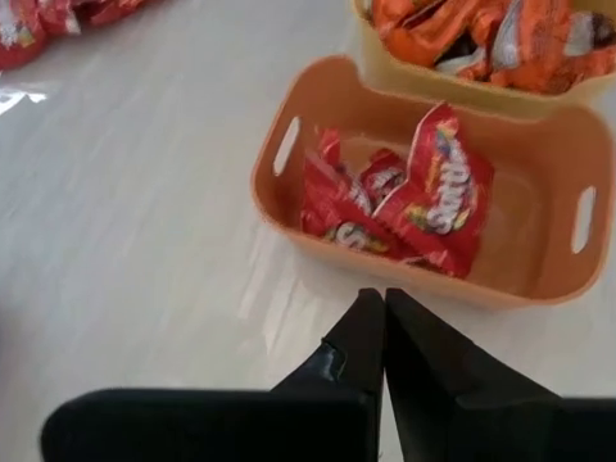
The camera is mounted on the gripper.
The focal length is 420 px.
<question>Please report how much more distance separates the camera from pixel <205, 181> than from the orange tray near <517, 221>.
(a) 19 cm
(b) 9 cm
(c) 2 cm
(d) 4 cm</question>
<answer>d</answer>
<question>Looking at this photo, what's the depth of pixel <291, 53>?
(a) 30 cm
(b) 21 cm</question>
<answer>a</answer>
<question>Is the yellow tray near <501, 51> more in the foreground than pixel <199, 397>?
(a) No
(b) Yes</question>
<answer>a</answer>
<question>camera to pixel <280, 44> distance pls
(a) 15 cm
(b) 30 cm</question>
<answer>b</answer>
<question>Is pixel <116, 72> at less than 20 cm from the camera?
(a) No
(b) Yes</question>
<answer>a</answer>
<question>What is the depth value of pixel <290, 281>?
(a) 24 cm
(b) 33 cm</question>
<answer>a</answer>
